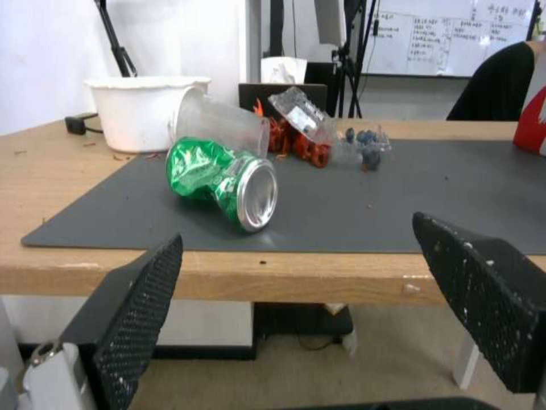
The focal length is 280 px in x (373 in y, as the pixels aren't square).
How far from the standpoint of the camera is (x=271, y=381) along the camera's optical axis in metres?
1.078

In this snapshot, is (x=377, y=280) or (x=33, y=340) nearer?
(x=377, y=280)

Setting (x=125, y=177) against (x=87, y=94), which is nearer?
(x=125, y=177)

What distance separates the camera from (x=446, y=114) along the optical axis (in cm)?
273.3

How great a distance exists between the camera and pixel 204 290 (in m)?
0.232

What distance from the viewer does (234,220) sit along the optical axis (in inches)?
10.37

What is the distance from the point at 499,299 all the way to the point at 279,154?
434 millimetres

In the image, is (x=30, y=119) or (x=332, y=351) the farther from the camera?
(x=332, y=351)

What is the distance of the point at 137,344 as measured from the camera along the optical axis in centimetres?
8.3

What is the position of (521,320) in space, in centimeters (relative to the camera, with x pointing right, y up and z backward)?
(6.0, -2.1, -6.7)

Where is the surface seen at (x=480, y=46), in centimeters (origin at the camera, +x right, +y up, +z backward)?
(180.4, 104.6, -238.2)

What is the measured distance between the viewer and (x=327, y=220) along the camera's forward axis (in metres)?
0.299

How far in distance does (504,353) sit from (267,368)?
1150 mm

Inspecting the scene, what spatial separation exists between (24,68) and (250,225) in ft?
3.030

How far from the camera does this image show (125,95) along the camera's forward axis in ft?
1.453

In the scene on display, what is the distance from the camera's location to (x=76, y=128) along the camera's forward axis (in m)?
0.601

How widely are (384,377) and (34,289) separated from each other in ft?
3.842
